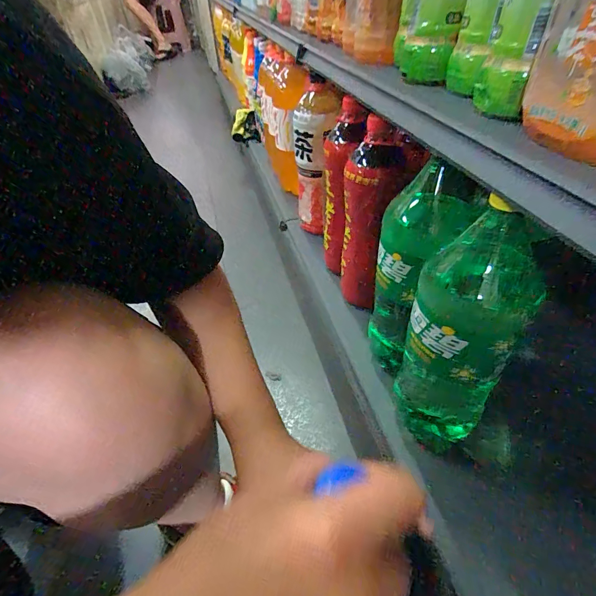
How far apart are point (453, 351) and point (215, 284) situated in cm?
23.9

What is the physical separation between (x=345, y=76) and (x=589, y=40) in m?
0.345

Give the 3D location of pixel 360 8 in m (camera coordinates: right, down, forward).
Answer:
(0.082, -0.378, 0.475)

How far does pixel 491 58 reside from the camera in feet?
0.977

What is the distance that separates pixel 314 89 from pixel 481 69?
1.372ft

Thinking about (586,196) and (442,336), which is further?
(442,336)

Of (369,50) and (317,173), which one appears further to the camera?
(317,173)

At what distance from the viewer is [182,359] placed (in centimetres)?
28.5

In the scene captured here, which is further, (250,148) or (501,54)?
(250,148)

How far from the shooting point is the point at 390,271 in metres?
0.428

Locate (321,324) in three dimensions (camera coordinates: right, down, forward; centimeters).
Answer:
(4.5, 5.1, 69.2)

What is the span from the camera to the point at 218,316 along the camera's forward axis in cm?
35.7

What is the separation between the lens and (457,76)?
34.7 cm

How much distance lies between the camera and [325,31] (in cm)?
65.0

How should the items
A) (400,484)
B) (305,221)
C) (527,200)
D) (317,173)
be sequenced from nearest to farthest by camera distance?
1. (400,484)
2. (527,200)
3. (317,173)
4. (305,221)

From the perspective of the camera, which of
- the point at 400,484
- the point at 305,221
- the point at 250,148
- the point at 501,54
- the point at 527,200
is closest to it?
the point at 400,484

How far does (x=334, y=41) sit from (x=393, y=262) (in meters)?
0.458

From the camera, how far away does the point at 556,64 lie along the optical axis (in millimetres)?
236

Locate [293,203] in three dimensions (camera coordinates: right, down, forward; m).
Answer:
(-0.012, -0.255, 0.986)

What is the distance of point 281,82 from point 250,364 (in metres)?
0.802

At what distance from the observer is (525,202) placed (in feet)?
0.793

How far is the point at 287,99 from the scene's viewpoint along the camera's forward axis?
902 mm

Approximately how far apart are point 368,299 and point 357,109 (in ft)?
0.969
